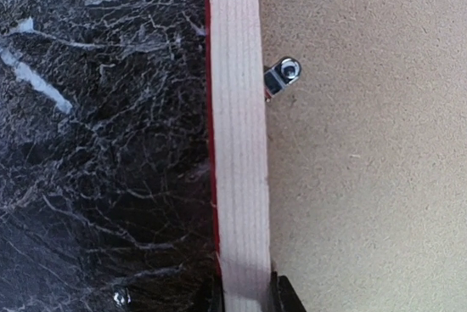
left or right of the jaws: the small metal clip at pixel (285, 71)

right

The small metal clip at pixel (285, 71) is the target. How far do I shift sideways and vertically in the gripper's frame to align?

right 1.3 cm / up 6.6 cm

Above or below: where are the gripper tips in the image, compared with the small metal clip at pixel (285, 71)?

below

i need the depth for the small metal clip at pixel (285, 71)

10.0 cm

